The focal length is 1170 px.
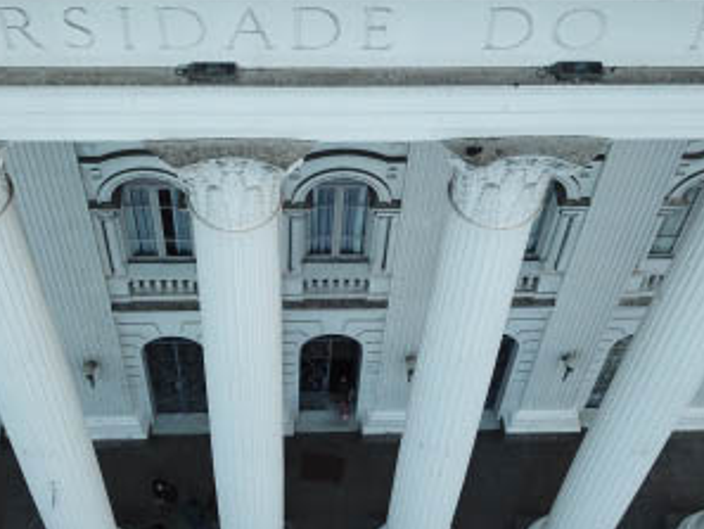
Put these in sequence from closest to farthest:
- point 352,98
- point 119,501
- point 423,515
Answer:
point 352,98, point 423,515, point 119,501

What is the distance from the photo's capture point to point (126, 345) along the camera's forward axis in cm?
2762

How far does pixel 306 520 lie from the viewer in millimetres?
29790

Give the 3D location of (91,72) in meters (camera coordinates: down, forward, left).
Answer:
(-2.49, 15.07, 3.38)

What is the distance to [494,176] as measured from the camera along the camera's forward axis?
54.7ft

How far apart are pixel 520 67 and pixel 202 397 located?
58.4 feet

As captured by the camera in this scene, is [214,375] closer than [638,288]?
Yes

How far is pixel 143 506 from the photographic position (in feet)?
98.4

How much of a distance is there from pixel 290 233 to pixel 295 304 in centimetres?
241

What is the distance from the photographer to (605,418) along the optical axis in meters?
22.9

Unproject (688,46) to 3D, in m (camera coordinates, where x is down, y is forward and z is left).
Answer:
(-2.85, 15.31, -4.40)

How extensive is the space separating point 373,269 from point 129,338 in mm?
6154

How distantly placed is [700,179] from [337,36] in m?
11.3

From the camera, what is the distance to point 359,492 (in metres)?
30.4

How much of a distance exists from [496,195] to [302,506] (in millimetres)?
15218

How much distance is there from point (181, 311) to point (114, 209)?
12.9 ft

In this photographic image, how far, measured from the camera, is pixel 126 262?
25.2 m

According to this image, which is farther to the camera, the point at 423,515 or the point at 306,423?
the point at 306,423

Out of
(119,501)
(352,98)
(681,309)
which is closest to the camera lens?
(352,98)

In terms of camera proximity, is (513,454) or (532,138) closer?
(532,138)

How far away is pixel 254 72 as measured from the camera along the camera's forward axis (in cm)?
1517

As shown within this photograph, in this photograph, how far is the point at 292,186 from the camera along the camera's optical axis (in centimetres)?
2308

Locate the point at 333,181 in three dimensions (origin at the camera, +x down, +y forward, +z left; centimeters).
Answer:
(-163, 2295, 38)
